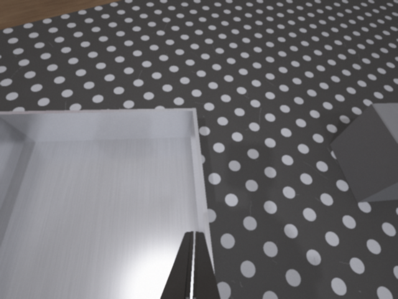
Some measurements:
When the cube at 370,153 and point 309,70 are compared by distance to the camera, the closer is the cube at 370,153.
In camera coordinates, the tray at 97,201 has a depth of 176 mm.
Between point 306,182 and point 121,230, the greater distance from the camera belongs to point 306,182.
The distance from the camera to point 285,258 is 168 mm.
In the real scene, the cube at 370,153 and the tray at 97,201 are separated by 213 mm, point to point.
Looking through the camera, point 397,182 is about 160 mm away.
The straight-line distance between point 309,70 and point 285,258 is 224 mm.
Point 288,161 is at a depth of 212 mm.
